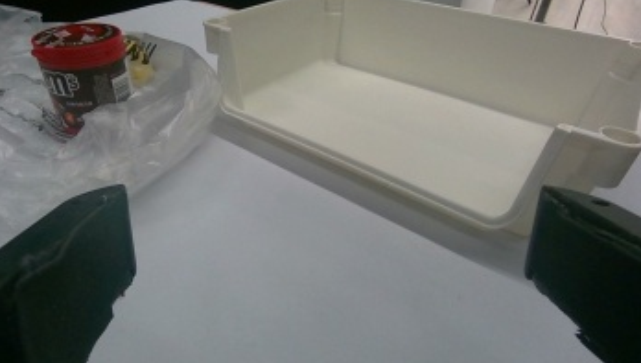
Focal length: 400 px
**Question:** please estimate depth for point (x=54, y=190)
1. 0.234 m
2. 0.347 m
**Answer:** 1. 0.234 m

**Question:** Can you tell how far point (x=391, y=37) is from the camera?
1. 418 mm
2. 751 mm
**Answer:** 1. 418 mm

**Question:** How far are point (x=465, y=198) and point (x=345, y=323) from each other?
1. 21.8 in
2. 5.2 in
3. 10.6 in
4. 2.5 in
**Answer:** 2. 5.2 in

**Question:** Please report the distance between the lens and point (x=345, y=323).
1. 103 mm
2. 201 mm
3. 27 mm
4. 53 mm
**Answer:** 2. 201 mm

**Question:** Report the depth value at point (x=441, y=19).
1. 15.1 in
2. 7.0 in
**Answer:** 1. 15.1 in

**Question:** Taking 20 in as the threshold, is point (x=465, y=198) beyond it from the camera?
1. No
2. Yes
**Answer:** 1. No

